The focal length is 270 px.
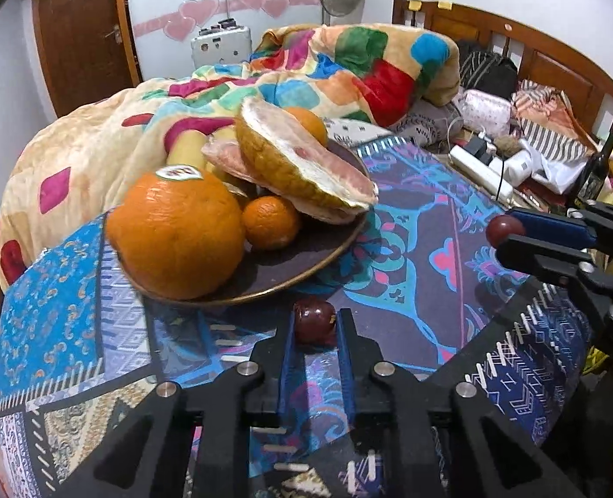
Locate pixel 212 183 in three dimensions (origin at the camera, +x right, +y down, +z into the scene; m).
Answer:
(-0.045, -0.031, 0.119)

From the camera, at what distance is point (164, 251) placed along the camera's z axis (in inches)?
3.82

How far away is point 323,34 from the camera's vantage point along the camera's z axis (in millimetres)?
582

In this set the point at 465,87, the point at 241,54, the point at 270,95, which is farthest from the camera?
the point at 241,54

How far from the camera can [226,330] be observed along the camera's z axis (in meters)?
0.137

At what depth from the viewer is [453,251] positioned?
161mm

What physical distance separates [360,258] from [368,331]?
1.91 inches

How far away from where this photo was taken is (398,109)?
50.2 cm

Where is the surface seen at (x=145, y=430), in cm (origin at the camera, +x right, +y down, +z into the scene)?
(-4.3, 4.8, 4.9)

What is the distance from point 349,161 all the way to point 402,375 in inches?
6.60

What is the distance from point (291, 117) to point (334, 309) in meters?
0.128

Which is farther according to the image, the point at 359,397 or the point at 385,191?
the point at 385,191

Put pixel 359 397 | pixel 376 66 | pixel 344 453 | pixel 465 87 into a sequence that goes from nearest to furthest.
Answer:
pixel 359 397 → pixel 344 453 → pixel 376 66 → pixel 465 87

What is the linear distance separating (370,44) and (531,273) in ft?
2.134

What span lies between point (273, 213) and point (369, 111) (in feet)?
1.531

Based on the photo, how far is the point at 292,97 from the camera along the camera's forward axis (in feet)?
1.575

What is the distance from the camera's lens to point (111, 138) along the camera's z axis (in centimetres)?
38.3

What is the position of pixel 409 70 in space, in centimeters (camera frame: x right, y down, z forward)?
(21.9, -38.7, 45.7)

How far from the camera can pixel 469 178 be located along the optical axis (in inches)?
21.26

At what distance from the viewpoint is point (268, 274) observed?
5.65 inches

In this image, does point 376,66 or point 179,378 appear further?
point 376,66

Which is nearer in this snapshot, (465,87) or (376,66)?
(376,66)

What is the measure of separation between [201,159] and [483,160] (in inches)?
24.01
